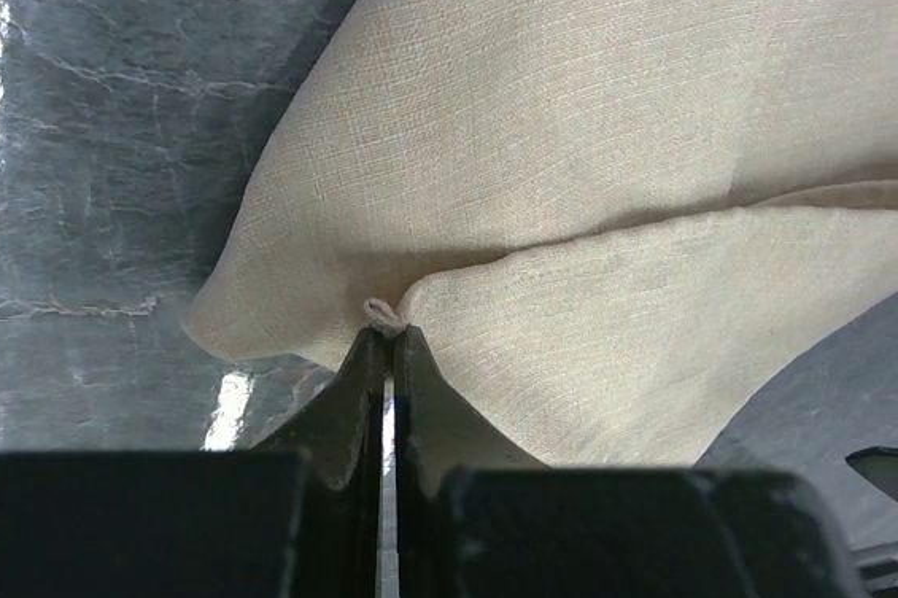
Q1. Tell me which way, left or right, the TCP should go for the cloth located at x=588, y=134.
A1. Right

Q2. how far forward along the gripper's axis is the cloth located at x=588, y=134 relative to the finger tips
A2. About 0.051m

